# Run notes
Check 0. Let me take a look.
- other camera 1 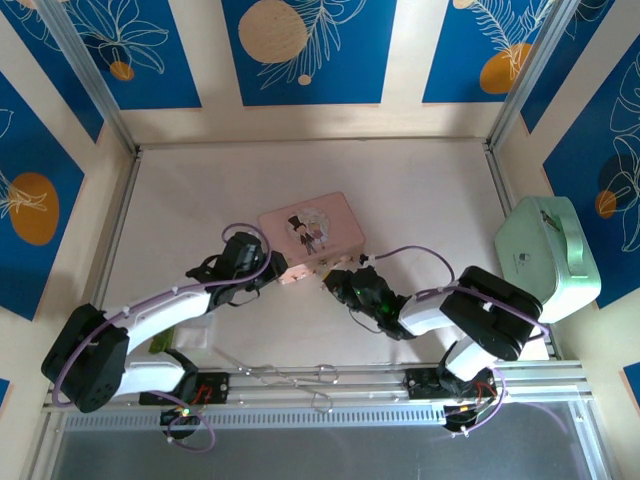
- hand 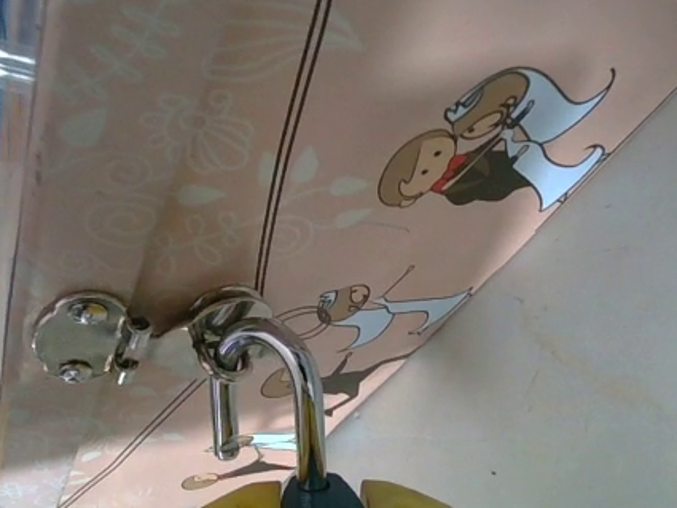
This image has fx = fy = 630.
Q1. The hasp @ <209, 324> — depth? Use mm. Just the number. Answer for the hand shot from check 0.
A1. 97

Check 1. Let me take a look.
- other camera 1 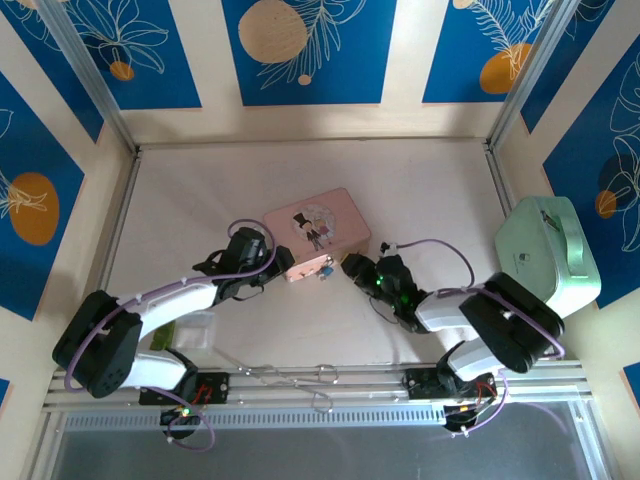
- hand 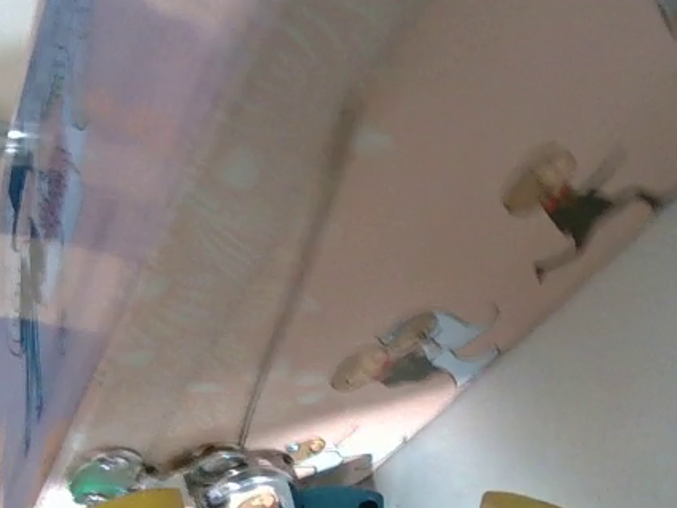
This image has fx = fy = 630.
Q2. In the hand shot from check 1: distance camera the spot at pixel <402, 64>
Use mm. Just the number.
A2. 70

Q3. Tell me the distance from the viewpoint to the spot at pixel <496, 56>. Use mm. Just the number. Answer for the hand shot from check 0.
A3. 83

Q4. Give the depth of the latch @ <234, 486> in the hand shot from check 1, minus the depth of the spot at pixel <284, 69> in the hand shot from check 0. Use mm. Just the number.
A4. 50

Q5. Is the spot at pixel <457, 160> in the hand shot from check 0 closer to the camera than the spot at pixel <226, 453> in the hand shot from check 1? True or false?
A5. True.

